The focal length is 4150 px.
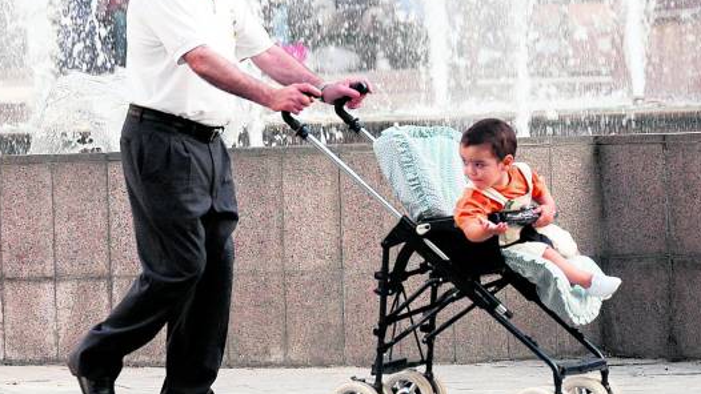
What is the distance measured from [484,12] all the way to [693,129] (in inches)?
937

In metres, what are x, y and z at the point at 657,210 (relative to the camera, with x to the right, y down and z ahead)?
(1.30, 0.06, 17.58)

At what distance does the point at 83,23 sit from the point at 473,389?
36.2m

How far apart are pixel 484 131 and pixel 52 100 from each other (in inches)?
475

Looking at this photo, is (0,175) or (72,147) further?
(72,147)

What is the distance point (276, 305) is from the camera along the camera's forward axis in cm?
1735

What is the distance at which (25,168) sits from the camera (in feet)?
58.0

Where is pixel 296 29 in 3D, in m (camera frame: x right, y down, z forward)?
(-0.77, -2.39, 59.12)

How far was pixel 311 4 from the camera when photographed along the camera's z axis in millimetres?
61431

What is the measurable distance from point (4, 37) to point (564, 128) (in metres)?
23.2

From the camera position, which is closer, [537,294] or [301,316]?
[537,294]

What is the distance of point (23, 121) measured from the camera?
39.8 meters

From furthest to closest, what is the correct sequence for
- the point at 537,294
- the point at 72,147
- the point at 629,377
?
the point at 72,147 → the point at 629,377 → the point at 537,294

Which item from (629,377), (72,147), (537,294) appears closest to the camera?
(537,294)

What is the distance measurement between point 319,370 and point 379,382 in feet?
13.3

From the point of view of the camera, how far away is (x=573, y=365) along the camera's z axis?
503 inches

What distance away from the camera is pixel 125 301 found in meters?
13.5

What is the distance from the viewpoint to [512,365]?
17545 millimetres

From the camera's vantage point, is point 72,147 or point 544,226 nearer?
point 544,226

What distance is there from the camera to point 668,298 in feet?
57.5

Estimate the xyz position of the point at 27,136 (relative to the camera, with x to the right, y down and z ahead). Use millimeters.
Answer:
(-2096, -393, 26921)

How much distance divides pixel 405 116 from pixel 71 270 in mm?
11969

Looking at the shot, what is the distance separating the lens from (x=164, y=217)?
13.3 metres
